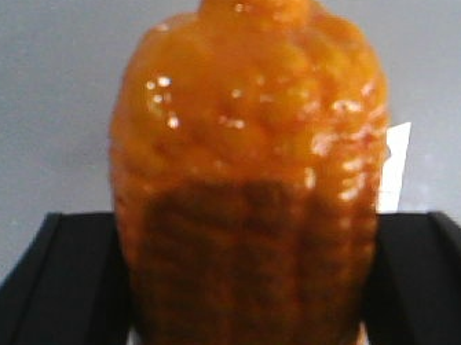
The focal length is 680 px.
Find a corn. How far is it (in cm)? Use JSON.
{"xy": [248, 127], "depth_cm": 9.1}
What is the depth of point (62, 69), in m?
0.142
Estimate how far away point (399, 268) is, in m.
0.098
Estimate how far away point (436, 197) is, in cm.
15.2
